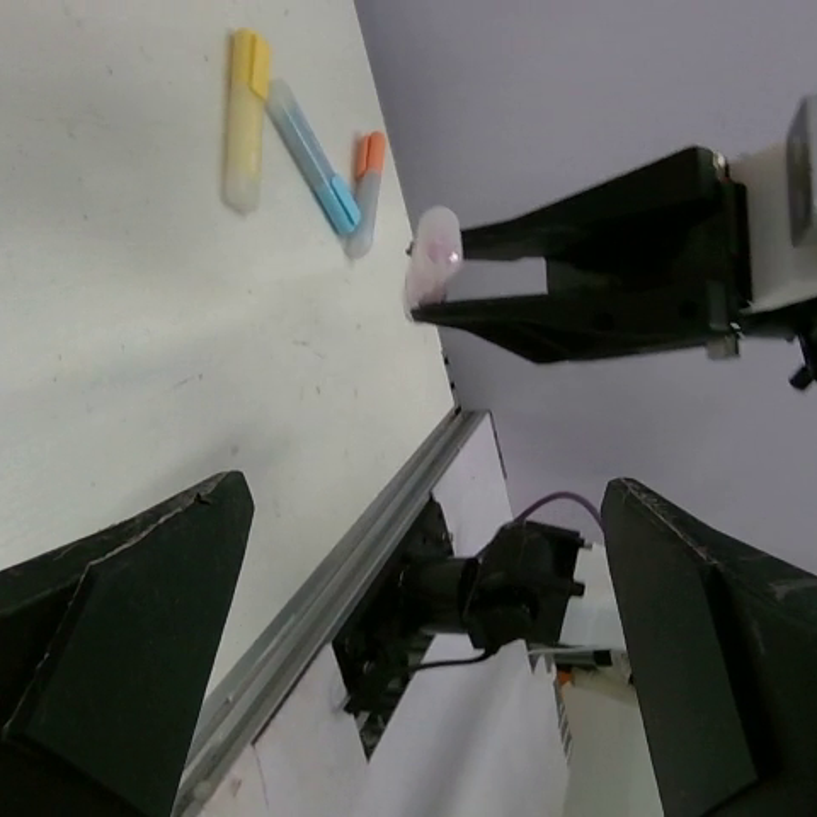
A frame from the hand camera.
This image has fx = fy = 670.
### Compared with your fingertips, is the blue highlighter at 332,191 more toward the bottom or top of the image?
The blue highlighter at 332,191 is closer to the top edge than the fingertips.

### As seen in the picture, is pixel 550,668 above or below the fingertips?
Pixel 550,668 appears below the fingertips in the picture.

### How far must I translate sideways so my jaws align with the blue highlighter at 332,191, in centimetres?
About 8.2 cm to the left, I think.

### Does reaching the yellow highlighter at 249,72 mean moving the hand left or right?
I'd say left.

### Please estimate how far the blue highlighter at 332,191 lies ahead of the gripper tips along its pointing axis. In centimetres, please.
Estimated 35.7 cm.

